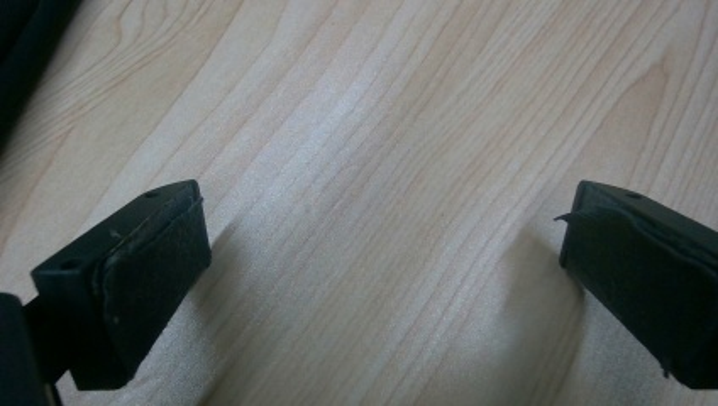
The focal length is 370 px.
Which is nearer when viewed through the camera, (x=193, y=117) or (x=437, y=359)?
(x=437, y=359)

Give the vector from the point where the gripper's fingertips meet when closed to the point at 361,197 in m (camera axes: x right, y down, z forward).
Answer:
(-0.009, -0.004, -0.009)

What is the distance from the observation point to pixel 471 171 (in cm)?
10.6

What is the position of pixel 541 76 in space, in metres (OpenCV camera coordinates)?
(0.059, -0.041, 0.119)

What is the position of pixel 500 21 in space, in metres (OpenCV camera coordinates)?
(0.050, -0.065, 0.129)

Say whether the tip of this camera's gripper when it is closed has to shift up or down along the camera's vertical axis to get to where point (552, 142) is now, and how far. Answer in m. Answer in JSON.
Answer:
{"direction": "up", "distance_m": 0.020}

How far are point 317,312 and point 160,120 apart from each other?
7.6 centimetres

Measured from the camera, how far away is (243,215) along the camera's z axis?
0.10 m

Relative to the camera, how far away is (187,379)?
85 mm

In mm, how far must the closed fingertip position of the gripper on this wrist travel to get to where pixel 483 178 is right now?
28

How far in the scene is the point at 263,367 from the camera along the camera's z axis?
0.09m

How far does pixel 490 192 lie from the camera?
0.340 feet

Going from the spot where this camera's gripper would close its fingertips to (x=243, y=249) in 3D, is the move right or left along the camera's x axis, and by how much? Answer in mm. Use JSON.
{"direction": "left", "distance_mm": 41}

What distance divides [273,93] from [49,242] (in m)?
0.07

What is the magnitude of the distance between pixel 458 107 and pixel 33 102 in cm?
13.4

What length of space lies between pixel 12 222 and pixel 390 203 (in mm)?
104

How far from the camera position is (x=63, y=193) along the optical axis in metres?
0.10

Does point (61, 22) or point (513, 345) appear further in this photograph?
point (61, 22)

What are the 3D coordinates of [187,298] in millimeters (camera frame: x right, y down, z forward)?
(-44, 24, 93)

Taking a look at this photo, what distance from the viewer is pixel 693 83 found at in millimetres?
119

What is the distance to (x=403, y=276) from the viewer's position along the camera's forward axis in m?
0.09

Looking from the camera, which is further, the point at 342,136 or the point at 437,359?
the point at 342,136

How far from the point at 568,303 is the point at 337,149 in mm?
74

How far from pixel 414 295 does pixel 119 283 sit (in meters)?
0.06

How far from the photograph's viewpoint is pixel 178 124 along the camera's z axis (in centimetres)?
11.2
